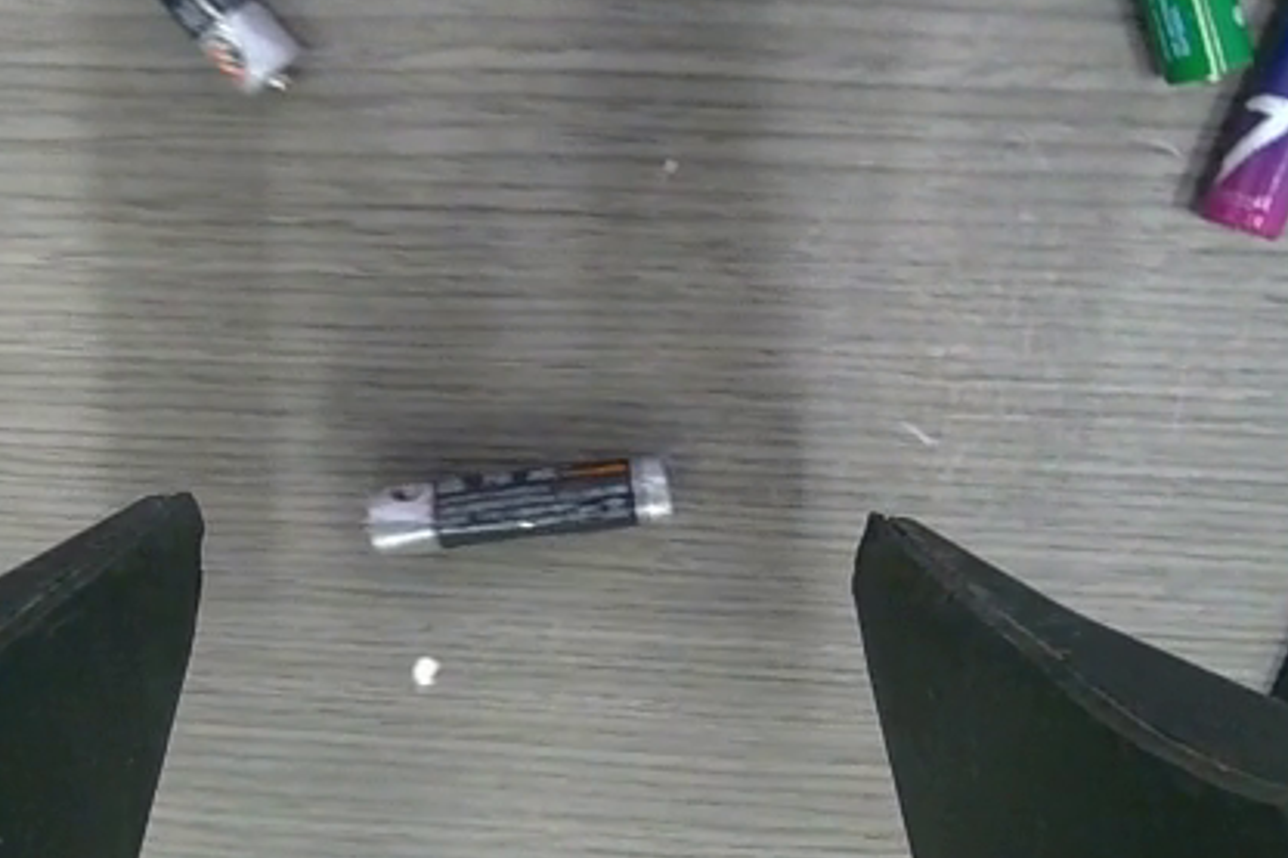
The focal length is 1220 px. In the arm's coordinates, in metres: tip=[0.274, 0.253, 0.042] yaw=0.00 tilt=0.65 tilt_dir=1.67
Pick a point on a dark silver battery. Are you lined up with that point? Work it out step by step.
Dark silver battery: pixel (620, 490)
Spot straight below the gripper: (538, 488)
Error right in the picture ≈ 0.011 m
Error up in the picture ≈ 0.000 m
Picture right, in the arm's axes = (cos(yaw), sin(yaw)) = (cos(0.00), sin(0.00)) = (1.000, 0.000)
Picture up, in the arm's axes = (-sin(yaw), cos(yaw)) = (0.000, 1.000)
Move = error right · picture right + error up · picture up = 0.011 · (1.000, 0.000) + 0.000 · (0.000, 1.000) = (0.011, 0.000) m
Target = tip + move = (0.274, 0.253) + (0.011, 0.000) = (0.285, 0.253) m
Distance to move = √(0.011² + 0.000²) = 0.011 m
Lined up (within 0.02 m)? 0.011 < 0.02, so yes
